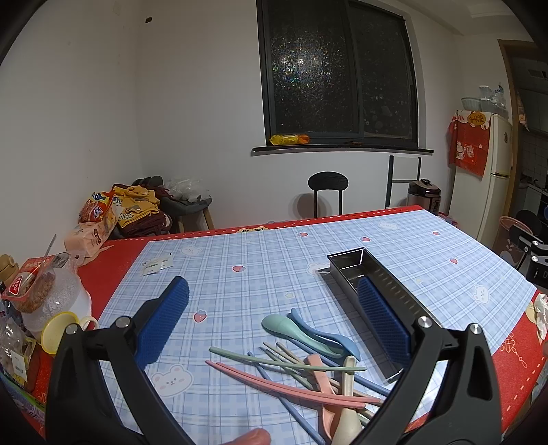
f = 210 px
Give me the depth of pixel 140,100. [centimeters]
101.7 centimeters

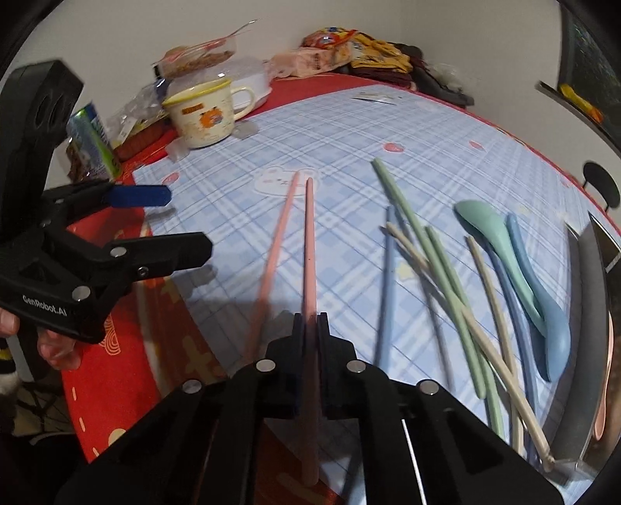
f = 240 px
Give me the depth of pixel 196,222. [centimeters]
19.3 centimeters

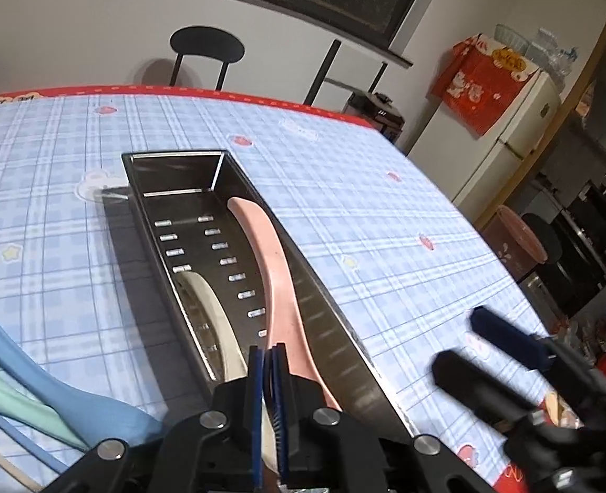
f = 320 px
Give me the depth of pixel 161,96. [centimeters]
40.8 centimeters

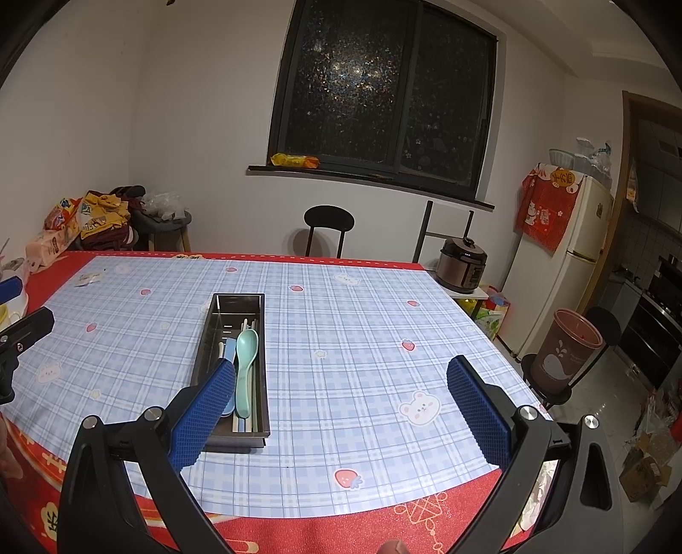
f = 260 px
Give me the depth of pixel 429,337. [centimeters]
48.6 centimeters

